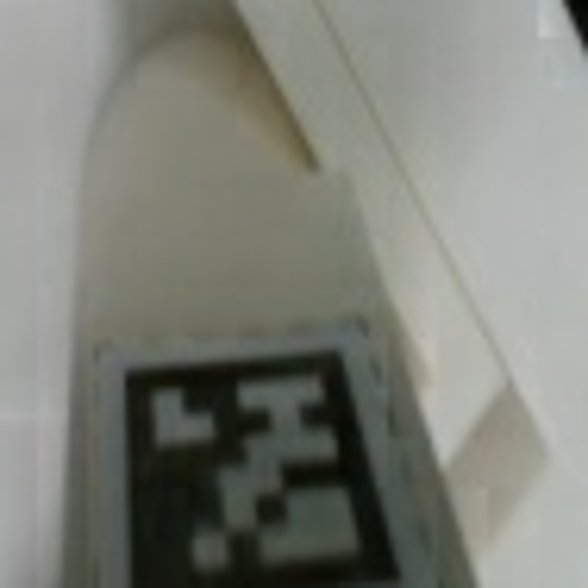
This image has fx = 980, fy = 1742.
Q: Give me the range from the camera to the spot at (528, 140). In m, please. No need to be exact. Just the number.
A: 0.12
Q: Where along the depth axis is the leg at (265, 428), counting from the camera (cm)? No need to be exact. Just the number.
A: 8
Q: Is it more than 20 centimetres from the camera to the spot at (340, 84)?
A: No.
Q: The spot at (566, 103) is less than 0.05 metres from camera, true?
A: No.
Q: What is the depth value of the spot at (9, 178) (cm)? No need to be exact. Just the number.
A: 13
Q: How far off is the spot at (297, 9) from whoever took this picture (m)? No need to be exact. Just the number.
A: 0.11
